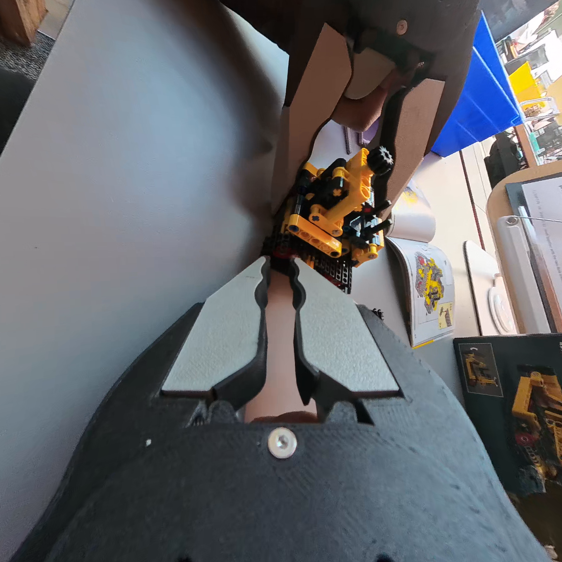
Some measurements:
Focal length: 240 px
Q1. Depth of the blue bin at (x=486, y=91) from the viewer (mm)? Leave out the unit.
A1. 285

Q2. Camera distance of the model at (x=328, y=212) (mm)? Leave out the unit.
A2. 135

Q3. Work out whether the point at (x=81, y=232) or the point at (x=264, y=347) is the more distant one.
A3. point at (x=81, y=232)

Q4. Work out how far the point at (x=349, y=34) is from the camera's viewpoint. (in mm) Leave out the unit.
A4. 135

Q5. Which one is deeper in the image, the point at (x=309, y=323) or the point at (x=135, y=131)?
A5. point at (x=135, y=131)

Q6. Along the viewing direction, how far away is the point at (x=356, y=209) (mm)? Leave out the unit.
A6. 135

